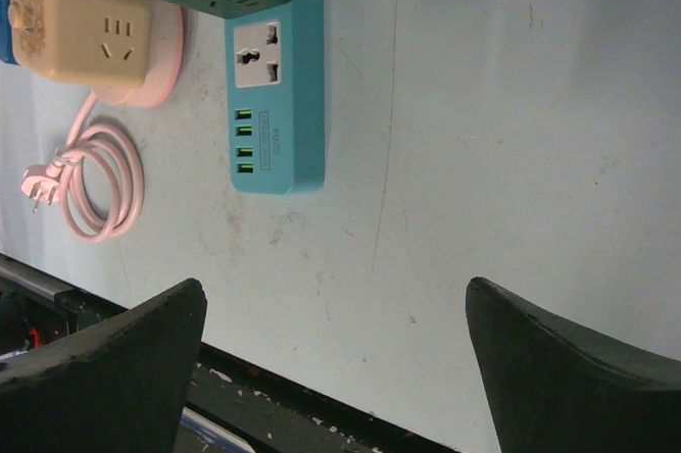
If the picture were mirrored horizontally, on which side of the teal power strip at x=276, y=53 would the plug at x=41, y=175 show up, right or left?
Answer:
right
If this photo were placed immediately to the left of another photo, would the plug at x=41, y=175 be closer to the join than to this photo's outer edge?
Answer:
no
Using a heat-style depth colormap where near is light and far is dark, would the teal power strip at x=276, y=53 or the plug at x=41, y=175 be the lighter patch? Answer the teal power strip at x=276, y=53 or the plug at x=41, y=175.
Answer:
the teal power strip
